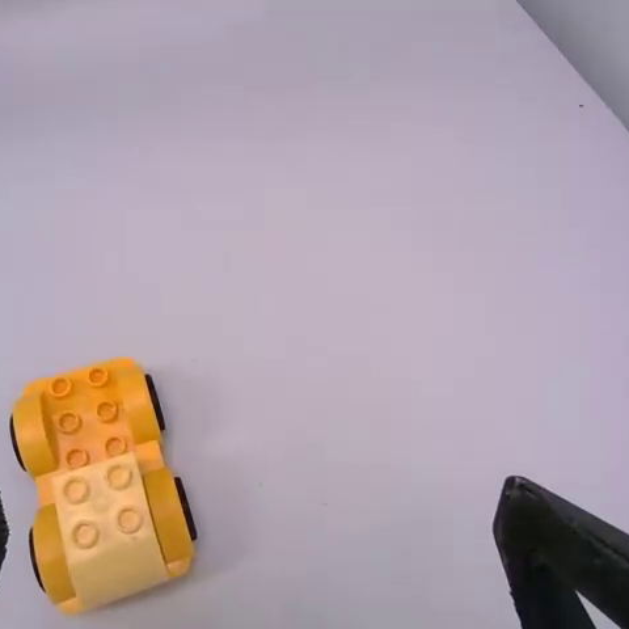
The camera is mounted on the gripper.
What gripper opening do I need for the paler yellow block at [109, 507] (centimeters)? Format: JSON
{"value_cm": 5.0}
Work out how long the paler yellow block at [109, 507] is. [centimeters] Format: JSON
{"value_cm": 9.1}
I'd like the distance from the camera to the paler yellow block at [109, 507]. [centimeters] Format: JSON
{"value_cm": 18.5}
